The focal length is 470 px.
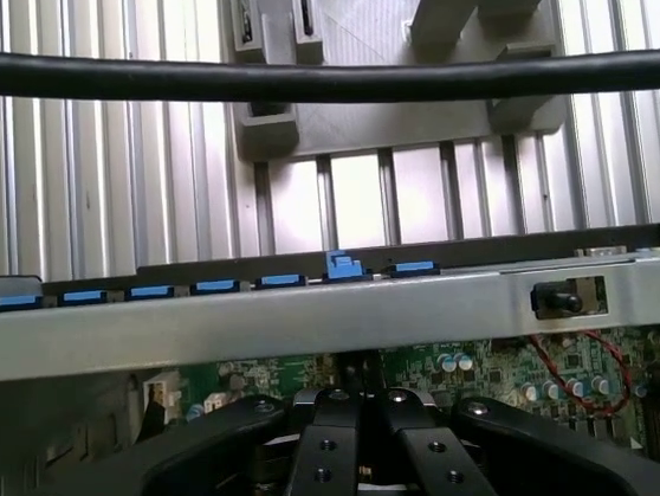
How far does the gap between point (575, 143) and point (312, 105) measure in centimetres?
17.0

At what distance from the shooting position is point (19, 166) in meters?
0.286

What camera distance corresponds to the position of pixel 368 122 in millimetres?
290

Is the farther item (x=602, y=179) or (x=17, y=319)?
(x=602, y=179)

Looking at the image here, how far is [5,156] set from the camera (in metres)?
0.286

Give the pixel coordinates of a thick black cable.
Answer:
(322,77)

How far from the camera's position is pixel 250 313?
4.60 inches

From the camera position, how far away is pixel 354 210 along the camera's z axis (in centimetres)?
29.1

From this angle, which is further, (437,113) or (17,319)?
(437,113)

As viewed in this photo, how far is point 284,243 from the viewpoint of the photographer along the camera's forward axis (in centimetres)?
28.8

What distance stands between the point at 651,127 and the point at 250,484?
0.326m

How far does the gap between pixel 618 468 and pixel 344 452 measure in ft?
0.160

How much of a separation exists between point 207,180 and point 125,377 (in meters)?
0.124

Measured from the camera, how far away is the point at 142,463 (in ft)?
0.279

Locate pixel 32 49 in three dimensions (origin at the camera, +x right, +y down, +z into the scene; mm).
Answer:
(-191, -128, 291)

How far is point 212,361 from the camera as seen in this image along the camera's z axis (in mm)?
117

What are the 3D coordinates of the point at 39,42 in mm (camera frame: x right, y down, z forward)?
(-187, -132, 291)

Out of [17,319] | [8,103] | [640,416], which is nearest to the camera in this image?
[17,319]
